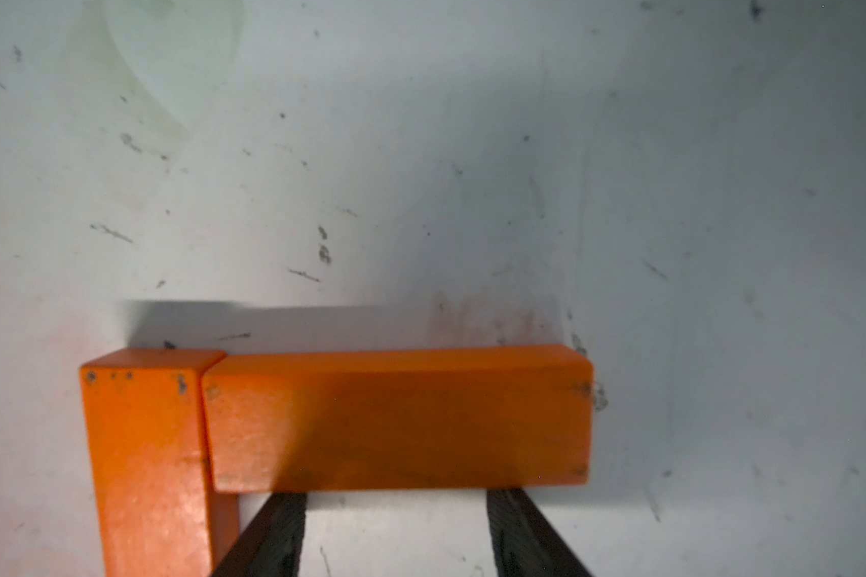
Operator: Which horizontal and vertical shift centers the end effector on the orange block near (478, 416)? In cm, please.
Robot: 2.0 centimeters to the right, 3.0 centimeters up.
